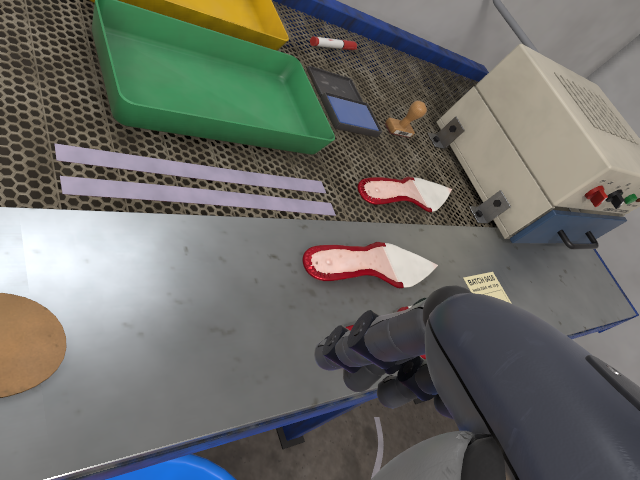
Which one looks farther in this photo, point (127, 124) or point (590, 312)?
point (590, 312)

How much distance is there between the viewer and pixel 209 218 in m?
0.576

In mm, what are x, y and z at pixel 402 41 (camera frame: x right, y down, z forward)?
(200, -481, 1214)

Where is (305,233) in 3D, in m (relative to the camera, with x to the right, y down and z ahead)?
(-0.019, -0.009, 0.659)

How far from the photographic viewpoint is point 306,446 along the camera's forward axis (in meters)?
1.296

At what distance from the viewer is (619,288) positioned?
1212 millimetres

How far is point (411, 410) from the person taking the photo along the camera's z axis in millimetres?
1579

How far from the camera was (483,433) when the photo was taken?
94mm

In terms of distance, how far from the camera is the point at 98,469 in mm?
388

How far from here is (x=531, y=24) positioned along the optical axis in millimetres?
1495

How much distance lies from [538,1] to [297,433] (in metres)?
1.344

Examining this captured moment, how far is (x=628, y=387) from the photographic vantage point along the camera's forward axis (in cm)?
9.4

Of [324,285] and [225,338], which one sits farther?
[324,285]

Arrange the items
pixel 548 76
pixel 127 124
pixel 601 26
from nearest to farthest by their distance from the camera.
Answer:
pixel 127 124, pixel 548 76, pixel 601 26

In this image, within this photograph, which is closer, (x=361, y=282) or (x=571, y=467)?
(x=571, y=467)

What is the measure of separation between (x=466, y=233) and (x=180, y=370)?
61.9 cm

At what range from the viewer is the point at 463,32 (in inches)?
55.82

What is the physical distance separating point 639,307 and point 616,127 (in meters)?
1.006

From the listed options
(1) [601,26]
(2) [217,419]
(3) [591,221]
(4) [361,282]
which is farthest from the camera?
(1) [601,26]

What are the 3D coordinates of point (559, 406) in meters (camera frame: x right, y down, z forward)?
(0.041, 0.028, 0.086)

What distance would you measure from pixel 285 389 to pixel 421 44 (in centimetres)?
102.4

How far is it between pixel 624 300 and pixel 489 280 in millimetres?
540

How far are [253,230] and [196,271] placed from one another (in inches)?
4.11
